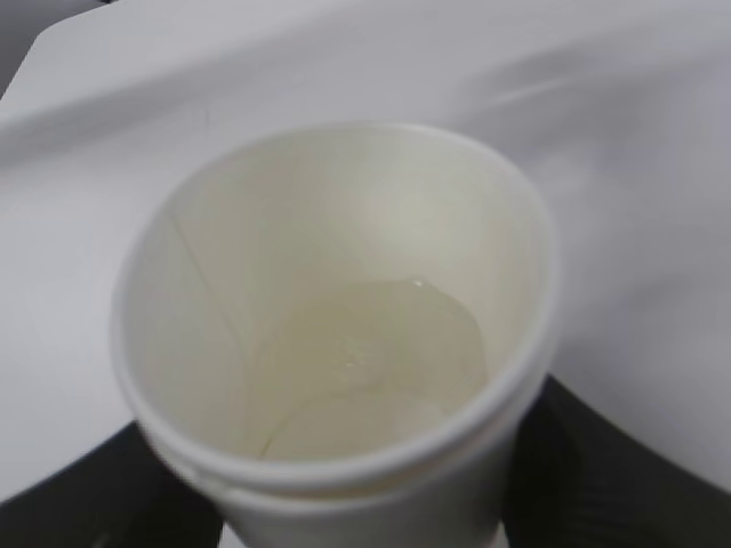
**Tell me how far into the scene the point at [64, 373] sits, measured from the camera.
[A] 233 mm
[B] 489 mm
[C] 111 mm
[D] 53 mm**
[A]

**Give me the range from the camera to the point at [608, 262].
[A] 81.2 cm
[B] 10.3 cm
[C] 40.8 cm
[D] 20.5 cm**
[D]

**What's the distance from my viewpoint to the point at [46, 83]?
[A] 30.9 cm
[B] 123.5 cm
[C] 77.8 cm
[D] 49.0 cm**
[D]

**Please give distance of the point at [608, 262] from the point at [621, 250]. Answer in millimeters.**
8 mm.

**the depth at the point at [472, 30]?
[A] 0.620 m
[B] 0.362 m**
[B]

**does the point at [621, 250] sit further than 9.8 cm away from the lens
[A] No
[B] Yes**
[B]

